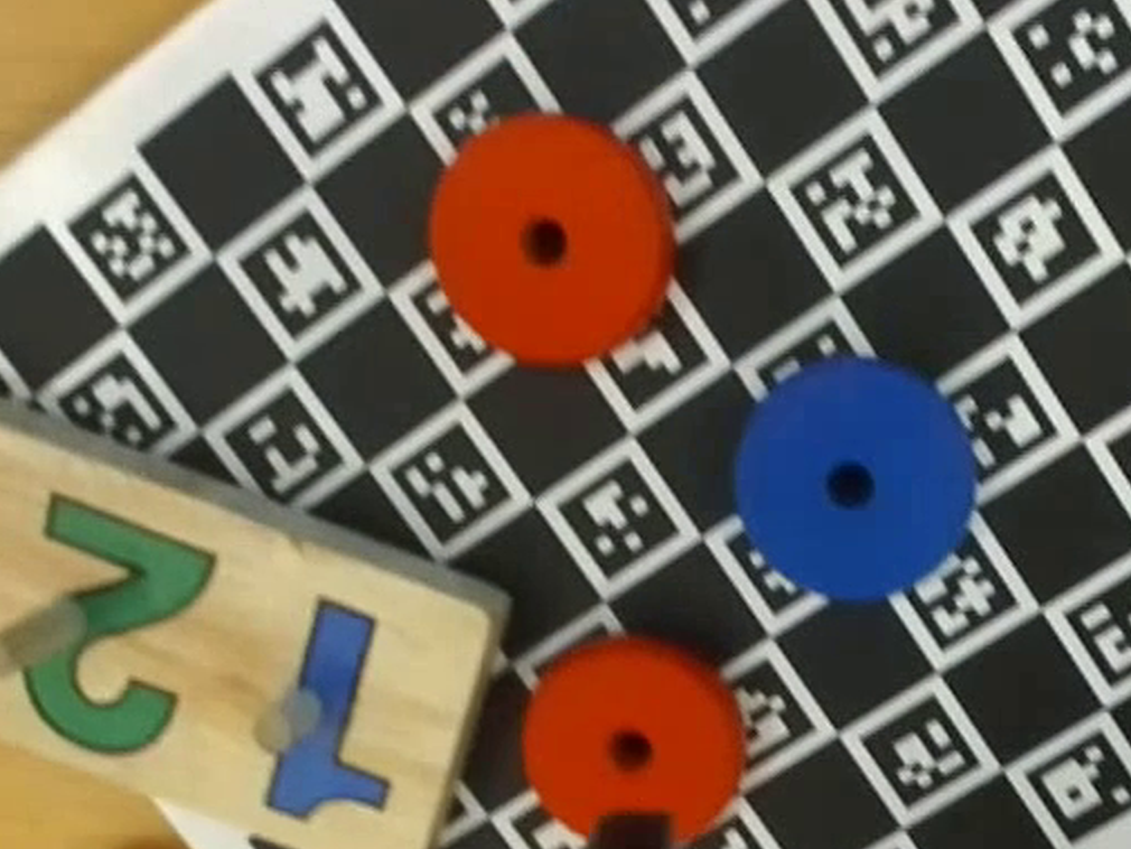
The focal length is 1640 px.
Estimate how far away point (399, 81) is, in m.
0.252
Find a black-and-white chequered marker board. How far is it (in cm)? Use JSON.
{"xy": [1029, 72], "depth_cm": 24.4}
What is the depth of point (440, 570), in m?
0.266
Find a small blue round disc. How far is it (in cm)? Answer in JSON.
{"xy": [858, 449], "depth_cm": 25.2}
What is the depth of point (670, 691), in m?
0.265
